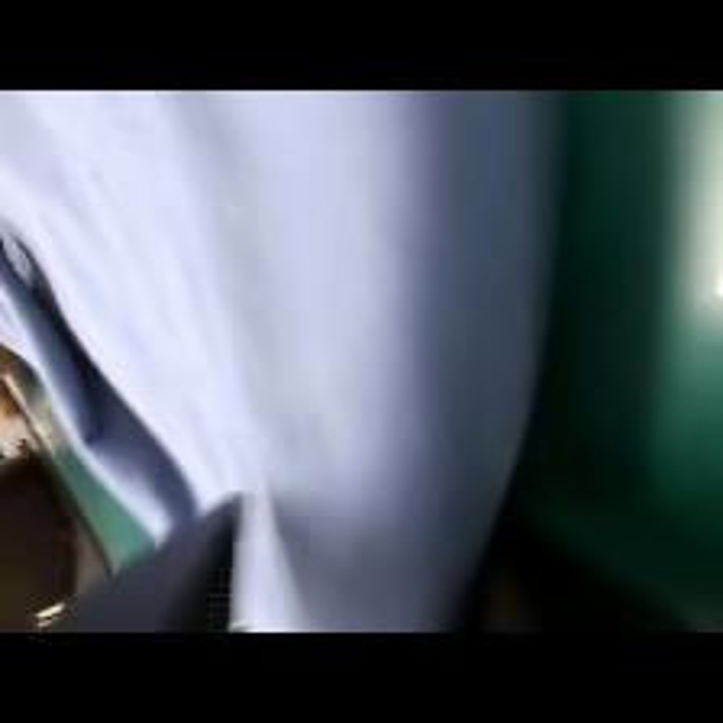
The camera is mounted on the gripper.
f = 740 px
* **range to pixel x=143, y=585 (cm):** 12.2
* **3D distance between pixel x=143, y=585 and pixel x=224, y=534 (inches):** 1.2
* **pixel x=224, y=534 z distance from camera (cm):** 14.9
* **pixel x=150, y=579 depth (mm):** 124
